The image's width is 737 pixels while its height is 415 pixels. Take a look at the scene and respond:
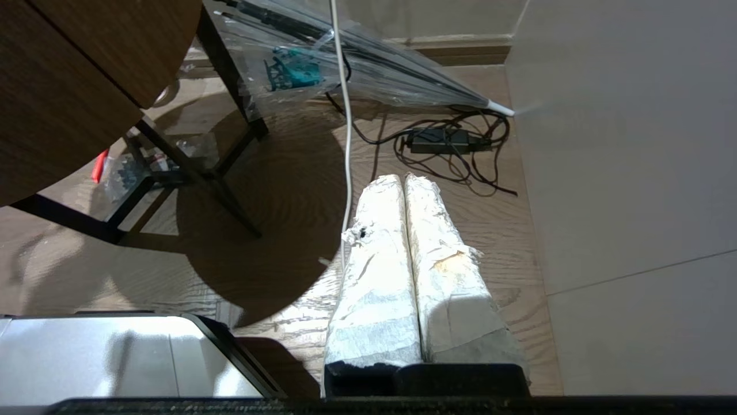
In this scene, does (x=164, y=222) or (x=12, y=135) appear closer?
(x=12, y=135)

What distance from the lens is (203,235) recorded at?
2.356 ft

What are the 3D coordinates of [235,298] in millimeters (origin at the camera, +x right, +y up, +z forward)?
(-250, -167, 680)

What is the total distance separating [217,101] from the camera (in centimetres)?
83.7

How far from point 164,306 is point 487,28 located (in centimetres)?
86.3

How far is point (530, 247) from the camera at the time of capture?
0.693m

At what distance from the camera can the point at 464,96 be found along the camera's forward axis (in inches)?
31.05

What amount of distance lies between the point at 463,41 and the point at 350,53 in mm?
285

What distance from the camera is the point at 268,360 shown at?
0.648 meters

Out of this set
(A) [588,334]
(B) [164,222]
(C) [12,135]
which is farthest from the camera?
(B) [164,222]

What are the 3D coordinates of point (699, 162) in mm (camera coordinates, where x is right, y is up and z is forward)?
(324, 45, 360)

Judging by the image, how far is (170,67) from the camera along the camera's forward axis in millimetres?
306

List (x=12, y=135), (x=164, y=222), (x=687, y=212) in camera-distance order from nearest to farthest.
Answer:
(x=12, y=135) → (x=687, y=212) → (x=164, y=222)

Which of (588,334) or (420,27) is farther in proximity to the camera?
(420,27)

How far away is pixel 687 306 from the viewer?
38.7cm

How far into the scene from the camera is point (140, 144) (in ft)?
2.476

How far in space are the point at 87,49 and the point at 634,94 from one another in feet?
1.798

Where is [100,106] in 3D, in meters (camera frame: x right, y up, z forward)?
(-0.198, 0.074, 0.267)

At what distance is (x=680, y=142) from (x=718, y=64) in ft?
0.255

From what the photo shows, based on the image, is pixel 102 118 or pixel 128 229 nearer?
pixel 102 118

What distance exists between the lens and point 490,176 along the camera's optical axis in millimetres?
757

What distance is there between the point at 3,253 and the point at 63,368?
0.464 m

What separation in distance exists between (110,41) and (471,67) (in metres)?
0.785
